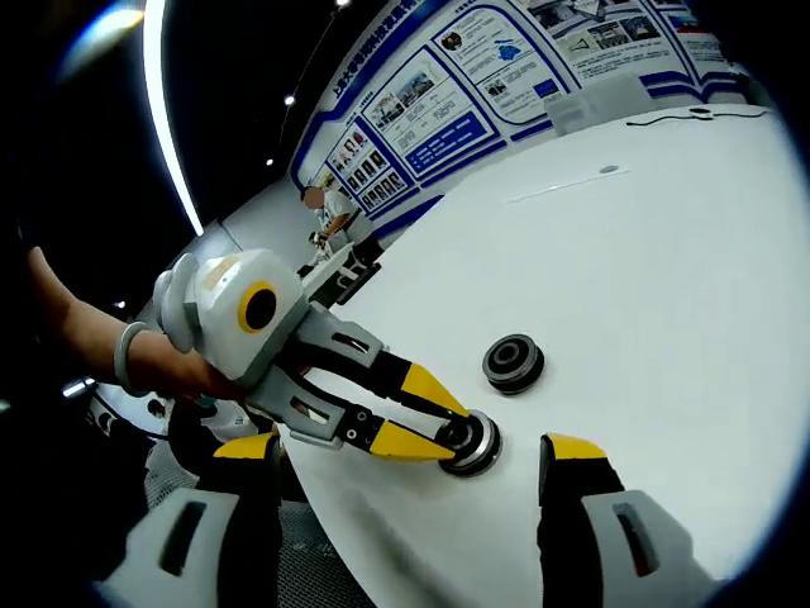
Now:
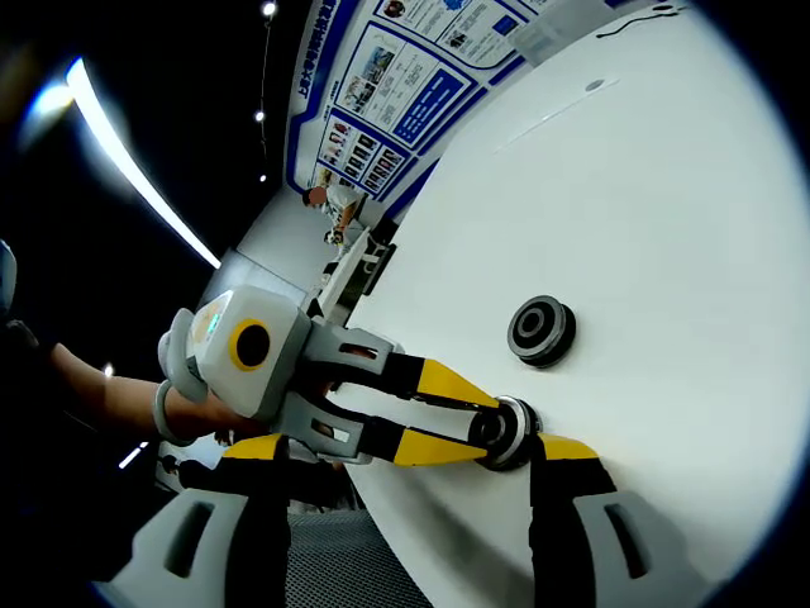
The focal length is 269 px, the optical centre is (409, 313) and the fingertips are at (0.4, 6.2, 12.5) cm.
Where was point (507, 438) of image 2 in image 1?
[472, 445]
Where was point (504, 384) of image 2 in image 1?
[472, 400]
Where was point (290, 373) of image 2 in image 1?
[279, 348]
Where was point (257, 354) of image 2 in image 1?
[261, 318]
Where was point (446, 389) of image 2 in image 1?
[427, 392]
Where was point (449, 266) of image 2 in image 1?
[435, 294]
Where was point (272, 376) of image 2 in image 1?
[265, 346]
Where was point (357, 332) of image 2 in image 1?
[351, 325]
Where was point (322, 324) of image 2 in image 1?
[318, 310]
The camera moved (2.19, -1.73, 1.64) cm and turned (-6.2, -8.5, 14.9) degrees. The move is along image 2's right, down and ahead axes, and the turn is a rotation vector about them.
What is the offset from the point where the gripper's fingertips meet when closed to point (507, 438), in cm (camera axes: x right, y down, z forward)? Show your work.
In image 1: (472, 445)
Lens distortion: significant, but it mostly cancels in the depth
With the camera's turn undone = (472, 445) rotated by (6.2, 8.5, -14.9) degrees = (541, 391)
Shift in y = 391 - 438 = -47 px
Pixels from centre = 391 - 313 = 78 px
Depth = (focal length * move down - pixels from centre * move ahead) / shift = (269 * (-1.73) - 78 * 1.64) / (-47) = (-465.37 - 127.92) / (-47) = -593.29 / (-47) = 12.6 cm
Right of the camera: about 5.2 cm
Down from the camera: about 6.7 cm
From the fingertips = (right, down, depth) - fingertips = (5.2, 6.7, 12.6) - (0.4, 6.2, 12.5) = (4.8, 0.5, 0.1) cm
Between the fingers? maybe
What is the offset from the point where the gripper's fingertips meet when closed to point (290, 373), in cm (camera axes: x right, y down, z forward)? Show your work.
In image 1: (279, 348)
Lens distortion: small
With the camera's turn undone = (279, 348) rotated by (6.2, 8.5, -14.9) degrees = (335, 343)
Shift in x = 335 - 290 = 45 px
Pixels from centre = 335 - 409 = -74 px
Depth = (focal length * move right - pixels from centre * move ahead) / shift = (269 * 2.19 - (-74) * 1.64) / 45 = (589.11 - (-121.36)) / 45 = 710.47 / 45 = 15.8 cm
Right of the camera: about -7.7 cm
Down from the camera: about 3.8 cm
From the fingertips = (right, down, depth) - fingertips = (-7.7, 3.8, 15.8) - (0.4, 6.2, 12.5) = (-8.1, -2.4, 3.3) cm
Between the fingers? no
